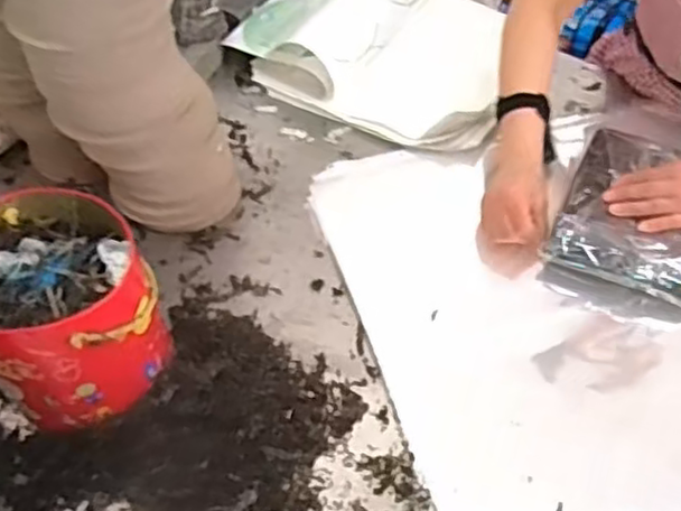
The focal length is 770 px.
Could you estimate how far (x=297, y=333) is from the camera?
0.876 m

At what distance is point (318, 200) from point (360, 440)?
0.344 m

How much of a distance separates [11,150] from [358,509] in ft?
2.184

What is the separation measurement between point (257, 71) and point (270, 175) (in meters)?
0.191

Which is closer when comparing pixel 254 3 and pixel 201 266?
pixel 201 266

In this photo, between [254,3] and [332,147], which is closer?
[332,147]

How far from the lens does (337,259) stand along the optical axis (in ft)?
3.076

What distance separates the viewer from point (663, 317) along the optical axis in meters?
0.884

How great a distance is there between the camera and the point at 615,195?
0.902 metres

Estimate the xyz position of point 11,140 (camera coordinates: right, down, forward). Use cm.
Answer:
(-41.1, -14.0, 106.6)

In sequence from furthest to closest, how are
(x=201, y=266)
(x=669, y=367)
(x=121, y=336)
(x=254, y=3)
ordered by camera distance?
(x=254, y=3) > (x=201, y=266) > (x=669, y=367) > (x=121, y=336)

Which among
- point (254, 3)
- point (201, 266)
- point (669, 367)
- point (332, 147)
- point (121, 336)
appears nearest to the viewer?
point (121, 336)

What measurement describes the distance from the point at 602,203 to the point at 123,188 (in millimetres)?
569

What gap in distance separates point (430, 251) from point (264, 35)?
1.399ft

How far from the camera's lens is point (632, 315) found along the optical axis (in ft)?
2.930

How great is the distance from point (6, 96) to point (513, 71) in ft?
2.053

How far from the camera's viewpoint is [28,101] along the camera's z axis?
1.033 m

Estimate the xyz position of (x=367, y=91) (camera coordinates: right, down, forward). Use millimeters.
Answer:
(45, -229, 1119)

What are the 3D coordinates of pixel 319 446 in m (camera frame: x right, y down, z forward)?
(-0.019, 0.197, 0.781)

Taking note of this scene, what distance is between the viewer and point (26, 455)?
78.3 cm

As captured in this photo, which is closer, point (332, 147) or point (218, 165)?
point (218, 165)

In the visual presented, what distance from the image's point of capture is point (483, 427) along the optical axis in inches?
31.10

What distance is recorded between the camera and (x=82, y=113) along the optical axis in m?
0.859
